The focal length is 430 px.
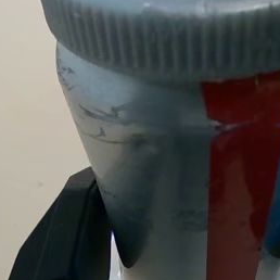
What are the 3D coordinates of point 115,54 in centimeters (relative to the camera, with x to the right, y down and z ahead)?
(-0.3, -1.2, 6.1)

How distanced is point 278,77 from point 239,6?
14mm

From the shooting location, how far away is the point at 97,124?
74 mm

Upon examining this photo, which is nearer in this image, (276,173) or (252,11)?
(252,11)

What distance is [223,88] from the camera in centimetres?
6.2

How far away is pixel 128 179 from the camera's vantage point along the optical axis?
3.11 inches

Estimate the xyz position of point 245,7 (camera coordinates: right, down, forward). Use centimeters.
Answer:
(1.3, -1.7, 5.4)

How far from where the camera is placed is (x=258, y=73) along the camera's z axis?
0.200ft

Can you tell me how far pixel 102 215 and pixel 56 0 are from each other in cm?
6.0

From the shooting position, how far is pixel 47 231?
0.300ft

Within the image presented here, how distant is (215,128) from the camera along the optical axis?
0.065m

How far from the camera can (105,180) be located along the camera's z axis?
8.6 centimetres

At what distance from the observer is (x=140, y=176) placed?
0.076 metres

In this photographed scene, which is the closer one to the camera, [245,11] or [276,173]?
[245,11]

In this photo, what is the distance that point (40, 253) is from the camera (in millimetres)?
86

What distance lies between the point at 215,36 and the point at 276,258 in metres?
0.063

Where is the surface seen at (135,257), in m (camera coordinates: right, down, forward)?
(-0.001, 0.027, 0.099)

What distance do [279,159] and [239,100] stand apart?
0.016 metres

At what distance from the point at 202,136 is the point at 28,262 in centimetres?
4.4

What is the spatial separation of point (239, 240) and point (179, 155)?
0.090 feet
